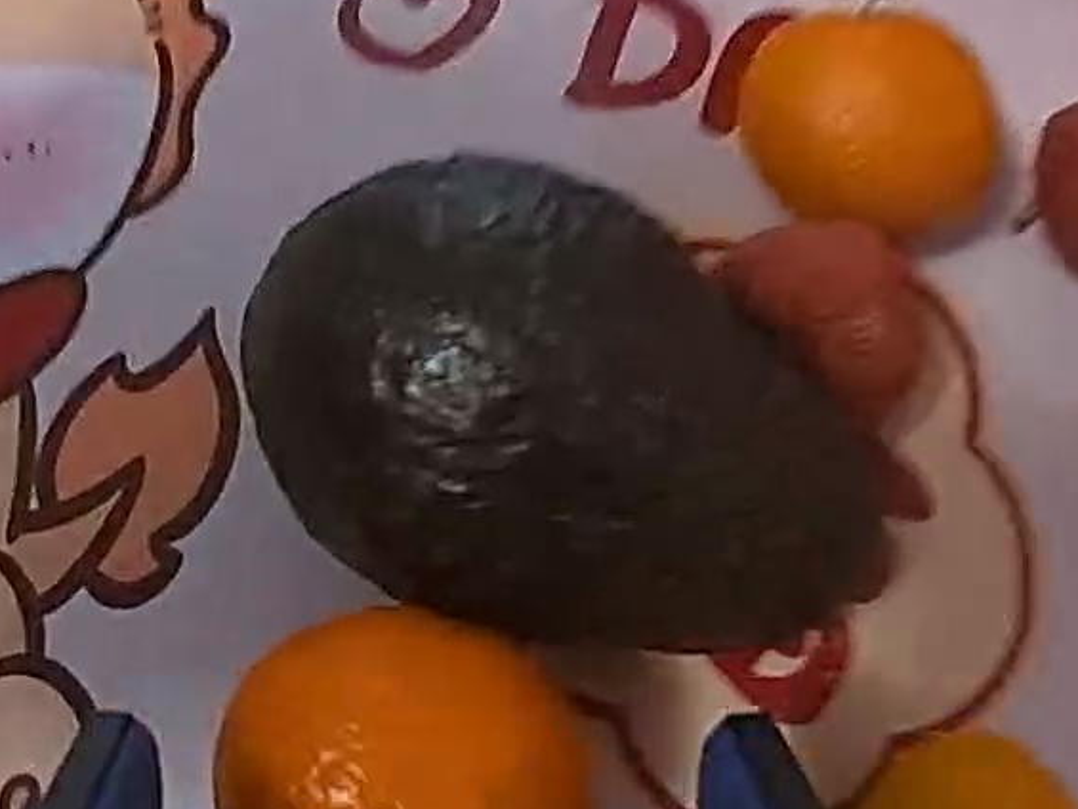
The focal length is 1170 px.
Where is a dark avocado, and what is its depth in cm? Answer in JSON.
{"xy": [502, 397], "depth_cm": 12.4}
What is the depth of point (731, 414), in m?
0.126
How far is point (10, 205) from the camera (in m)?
0.206
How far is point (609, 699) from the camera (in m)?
0.155
